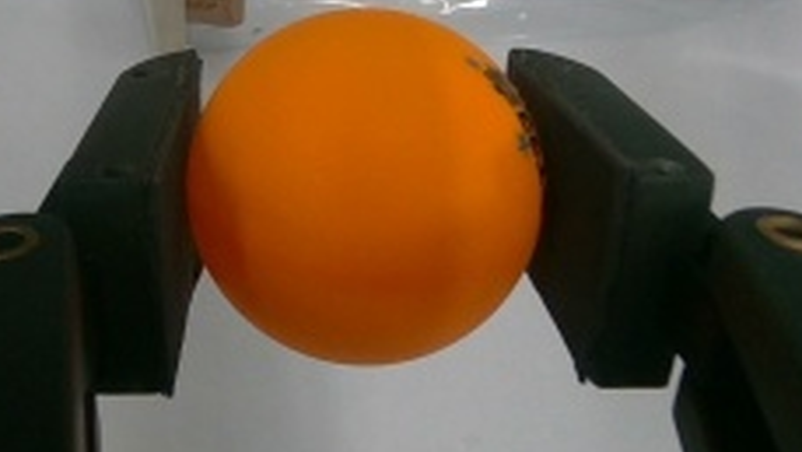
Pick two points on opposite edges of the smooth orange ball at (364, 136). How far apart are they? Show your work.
Real span ≈ 4.2 cm
Edges: (364, 12), (364, 362)
Span in pixels = 362 - 12 = 350 px
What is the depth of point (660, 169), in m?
0.074
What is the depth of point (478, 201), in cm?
8.2
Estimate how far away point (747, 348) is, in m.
0.063
